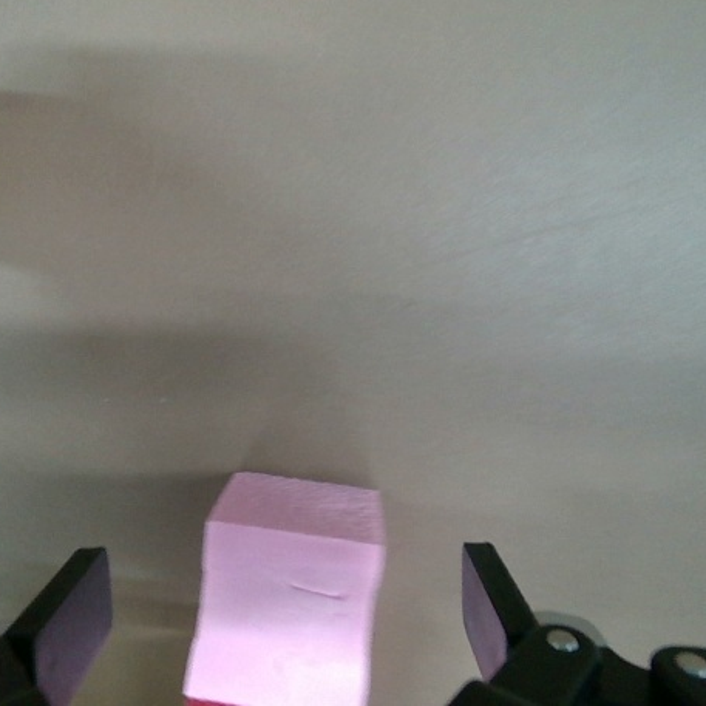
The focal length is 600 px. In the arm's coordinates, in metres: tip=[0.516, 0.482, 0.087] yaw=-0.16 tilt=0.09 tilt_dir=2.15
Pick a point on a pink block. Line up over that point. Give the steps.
Pink block: pixel (294, 547)
Going straight down, the gripper lands at: (299, 510)
Offset right in the image ≈ -0.001 m
Offset up in the image ≈ -0.008 m
Image right, in the arm's axes = (cos(yaw), sin(yaw)) = (cos(-0.16), sin(-0.16)) = (0.987, -0.159)
Image up, in the arm's axes = (-sin(yaw), cos(yaw)) = (0.159, 0.987)
Move = offset right * image right + offset up * image up = -0.001 * (0.987, -0.159) + (-0.008) * (0.159, 0.987) = (-0.002, -0.008) m
New position = tip + move = (0.516, 0.482) + (-0.002, -0.008) = (0.514, 0.474) m
Distance to move = sqrt((-0.002)^2 + (-0.008)^2) = 0.008 m
Lined up before moving (within 0.02 m)? 0.008 < 0.02, so yes
